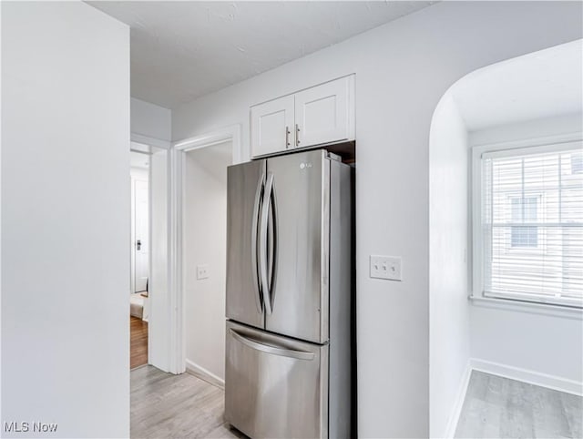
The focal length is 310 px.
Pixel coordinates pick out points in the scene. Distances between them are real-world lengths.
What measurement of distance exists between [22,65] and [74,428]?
1590 millimetres

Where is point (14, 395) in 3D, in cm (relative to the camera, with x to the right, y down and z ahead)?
(-110, 70, 124)

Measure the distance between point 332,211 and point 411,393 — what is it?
100 cm

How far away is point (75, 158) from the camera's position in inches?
56.5

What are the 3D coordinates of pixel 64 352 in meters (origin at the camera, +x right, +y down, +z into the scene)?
(-1.01, 0.59, 1.39)

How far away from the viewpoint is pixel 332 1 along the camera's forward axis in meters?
1.50

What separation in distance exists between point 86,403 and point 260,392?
89 cm

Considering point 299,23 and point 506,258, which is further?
point 506,258

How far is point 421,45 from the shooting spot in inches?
62.3

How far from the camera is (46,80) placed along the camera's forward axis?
4.43ft

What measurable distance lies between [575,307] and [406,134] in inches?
96.0

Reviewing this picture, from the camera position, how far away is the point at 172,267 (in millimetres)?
2840

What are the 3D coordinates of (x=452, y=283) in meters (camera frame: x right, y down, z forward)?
(1.16, 0.46, 2.24)

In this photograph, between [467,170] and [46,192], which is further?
[467,170]

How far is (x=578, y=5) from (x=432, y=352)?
5.27 ft

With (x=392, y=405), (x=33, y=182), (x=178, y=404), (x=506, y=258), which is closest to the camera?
(x=33, y=182)

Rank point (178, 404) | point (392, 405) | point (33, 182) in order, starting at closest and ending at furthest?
point (33, 182), point (392, 405), point (178, 404)

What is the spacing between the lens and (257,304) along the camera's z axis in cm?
186

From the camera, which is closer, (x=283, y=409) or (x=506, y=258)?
(x=283, y=409)

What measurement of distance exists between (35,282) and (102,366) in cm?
52

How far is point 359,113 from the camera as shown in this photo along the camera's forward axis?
178 centimetres

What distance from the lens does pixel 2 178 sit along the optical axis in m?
1.22

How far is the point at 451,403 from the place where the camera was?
2166 millimetres
